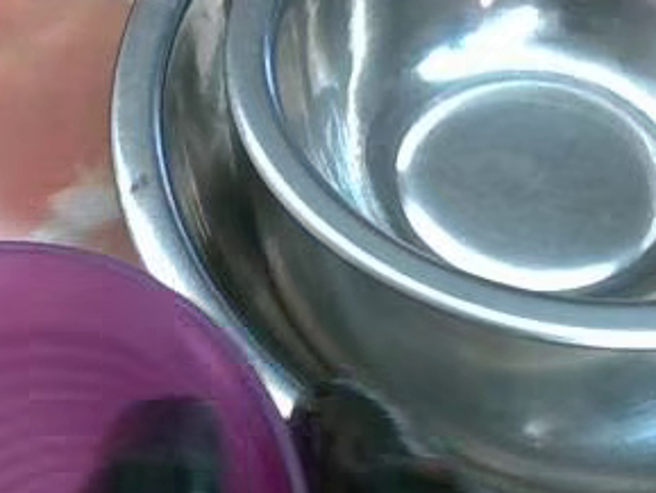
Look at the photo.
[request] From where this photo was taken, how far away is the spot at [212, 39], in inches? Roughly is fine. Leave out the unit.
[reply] 7
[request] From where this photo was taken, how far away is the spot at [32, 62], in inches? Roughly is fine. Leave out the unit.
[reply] 9
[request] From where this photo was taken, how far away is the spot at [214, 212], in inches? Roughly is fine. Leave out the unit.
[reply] 6
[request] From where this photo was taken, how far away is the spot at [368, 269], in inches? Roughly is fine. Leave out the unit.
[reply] 6
